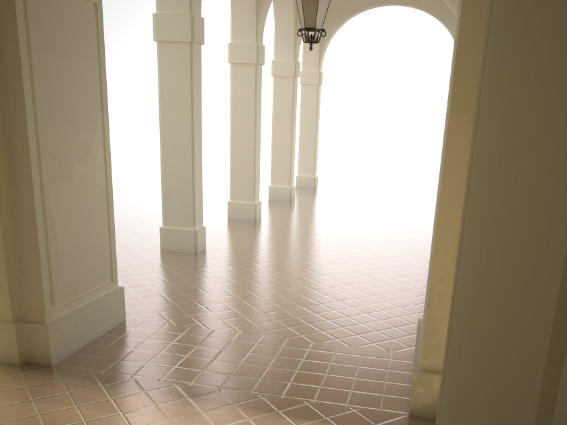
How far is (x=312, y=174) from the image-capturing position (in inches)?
862

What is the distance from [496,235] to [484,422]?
0.27 metres

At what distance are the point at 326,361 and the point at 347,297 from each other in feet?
7.93

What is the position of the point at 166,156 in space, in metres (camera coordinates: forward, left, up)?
(10.78, 2.07, 0.97)

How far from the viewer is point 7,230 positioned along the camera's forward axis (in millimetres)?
5627

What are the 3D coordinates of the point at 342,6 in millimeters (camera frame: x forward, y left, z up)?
(20923, -1998, 6759)

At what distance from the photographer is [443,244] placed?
4.71 meters

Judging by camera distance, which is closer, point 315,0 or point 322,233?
point 315,0

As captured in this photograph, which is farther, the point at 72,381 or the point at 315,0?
the point at 315,0

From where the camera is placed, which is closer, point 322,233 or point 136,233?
point 136,233

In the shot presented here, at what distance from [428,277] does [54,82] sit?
3941 millimetres

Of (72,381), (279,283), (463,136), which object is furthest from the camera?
(279,283)

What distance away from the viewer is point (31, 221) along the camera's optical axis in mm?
5585

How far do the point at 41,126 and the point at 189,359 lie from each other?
103 inches

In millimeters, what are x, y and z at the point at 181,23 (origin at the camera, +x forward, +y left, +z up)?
(10340, 1660, 3043)

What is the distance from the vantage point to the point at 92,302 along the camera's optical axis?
646cm

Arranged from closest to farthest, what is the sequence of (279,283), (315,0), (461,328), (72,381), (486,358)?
1. (486,358)
2. (461,328)
3. (72,381)
4. (315,0)
5. (279,283)

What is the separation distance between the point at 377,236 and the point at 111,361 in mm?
8278

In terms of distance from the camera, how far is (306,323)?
725 centimetres

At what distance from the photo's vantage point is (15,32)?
5335 millimetres

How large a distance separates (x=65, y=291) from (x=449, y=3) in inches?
548

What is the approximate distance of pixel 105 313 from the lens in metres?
6.70

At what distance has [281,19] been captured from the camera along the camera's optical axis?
17421mm
